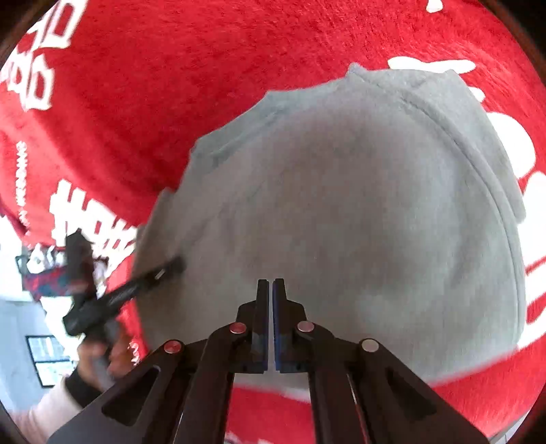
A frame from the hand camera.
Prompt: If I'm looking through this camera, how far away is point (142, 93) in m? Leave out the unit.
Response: 0.167

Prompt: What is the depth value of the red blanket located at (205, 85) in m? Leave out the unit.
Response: 0.181

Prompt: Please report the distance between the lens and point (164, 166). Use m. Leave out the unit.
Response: 0.279

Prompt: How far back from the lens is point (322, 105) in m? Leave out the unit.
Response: 0.179

